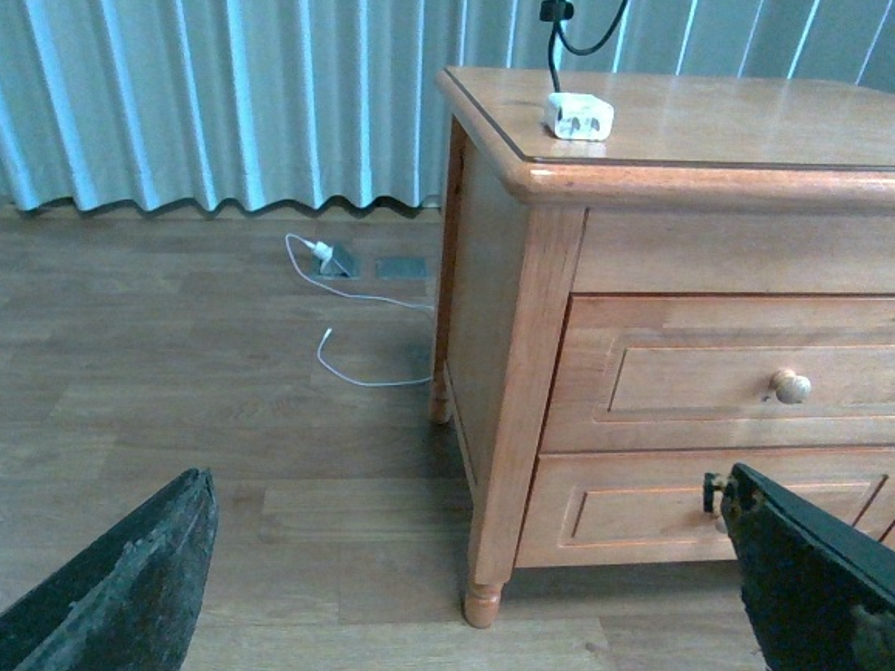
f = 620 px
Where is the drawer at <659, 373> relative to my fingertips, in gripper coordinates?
right: 0.193 m, down: 0.171 m and forward: 0.333 m

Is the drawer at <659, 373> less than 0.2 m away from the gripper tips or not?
no

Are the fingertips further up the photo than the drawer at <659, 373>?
no

